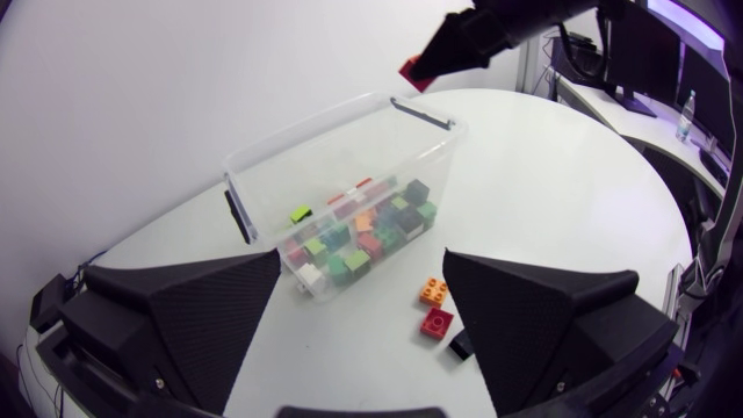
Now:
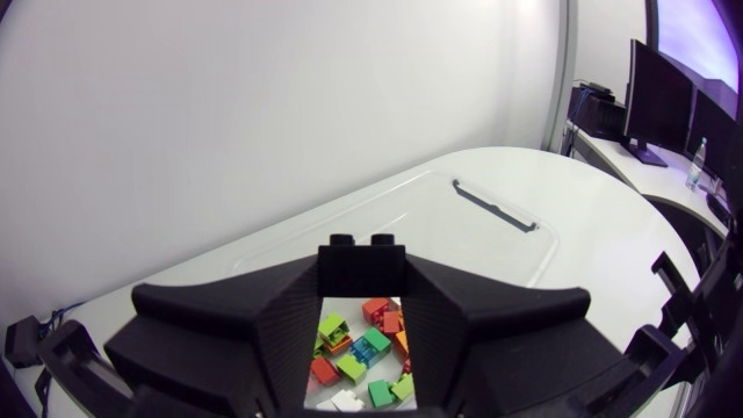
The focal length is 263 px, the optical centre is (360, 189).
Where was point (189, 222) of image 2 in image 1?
[195, 162]
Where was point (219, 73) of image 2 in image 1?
[213, 41]
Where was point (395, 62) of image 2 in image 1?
[359, 17]
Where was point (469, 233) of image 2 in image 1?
[409, 139]
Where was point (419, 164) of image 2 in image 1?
hidden
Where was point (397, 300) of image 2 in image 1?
[355, 197]
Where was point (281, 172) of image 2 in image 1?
[268, 114]
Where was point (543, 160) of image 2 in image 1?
[514, 99]
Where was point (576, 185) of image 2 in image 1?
[544, 119]
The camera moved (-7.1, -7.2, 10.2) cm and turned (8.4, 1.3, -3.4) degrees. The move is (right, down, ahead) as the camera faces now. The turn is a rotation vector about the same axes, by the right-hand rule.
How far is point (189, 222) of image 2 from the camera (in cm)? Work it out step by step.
Match in image 1: (195, 162)
Lens distortion: too large to triangulate
Estimated depth: about 42.9 cm
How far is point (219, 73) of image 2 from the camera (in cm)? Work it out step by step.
Match in image 1: (213, 41)
Lens distortion: too large to triangulate
Estimated depth: about 35.7 cm
